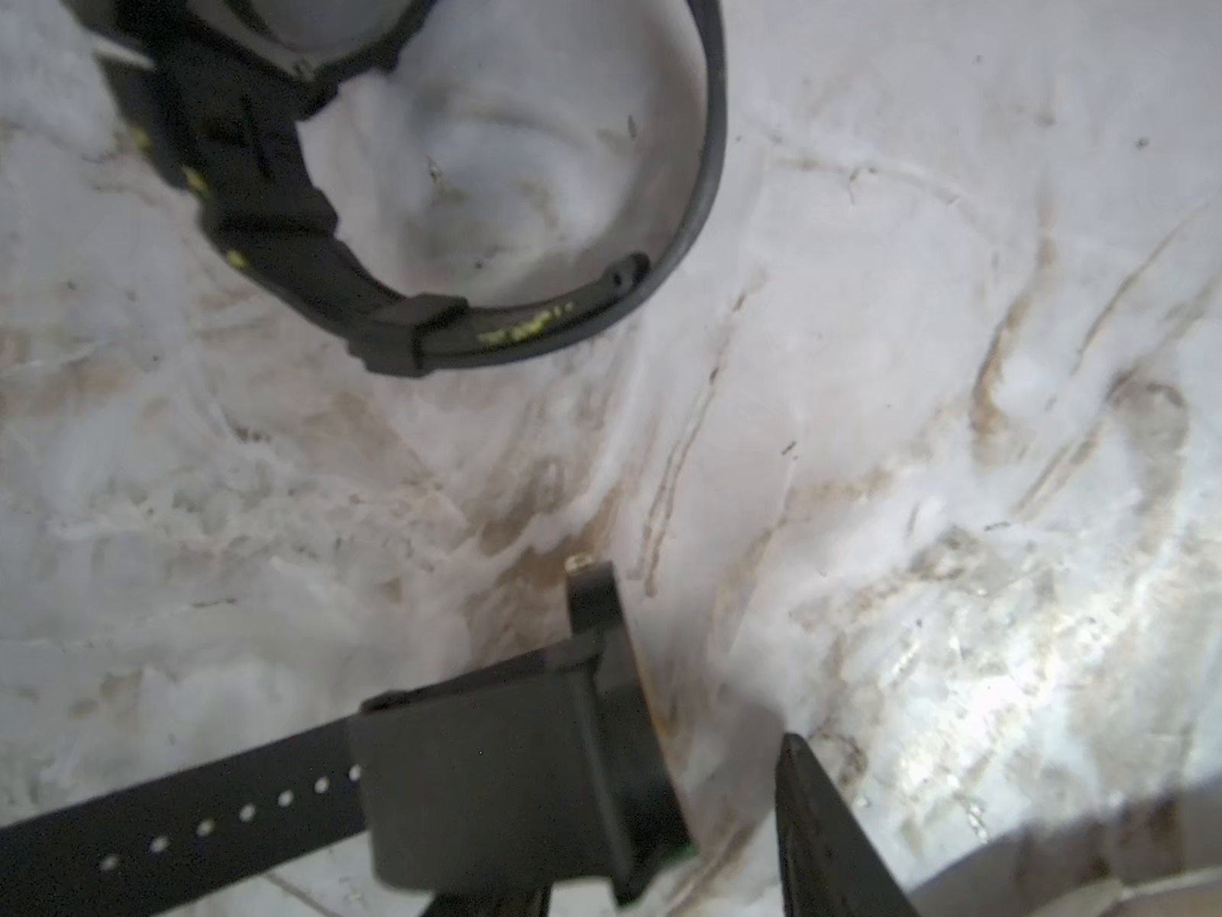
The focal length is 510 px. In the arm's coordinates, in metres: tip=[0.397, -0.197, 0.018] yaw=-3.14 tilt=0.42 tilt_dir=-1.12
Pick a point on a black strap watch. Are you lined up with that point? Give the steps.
Black strap watch: at (215, 90)
Spot straight below the gripper: (662, 752)
Gap right in the image ≈ -0.057 m
Gap up in the image ≈ 0.103 m
Image right, in the arm's axes = (cos(yaw), sin(yaw)) = (cos(-3.14), sin(-3.14)) = (-1.000, -0.002)
Image up, in the arm's axes = (-sin(yaw), cos(yaw)) = (0.002, -1.000)
Move = gap right × image right + gap up × image up = -0.057 × (-1.000, -0.002) + 0.103 × (0.002, -1.000) = (0.057, -0.103) m
Goal = tip + move = (0.397, -0.197) + (0.057, -0.103) = (0.454, -0.300) m
Distance to move = √(0.057² + (-0.103)²) = 0.118 m
Lined up (within 0.02 m)? 0.118 ≥ 0.02, so no
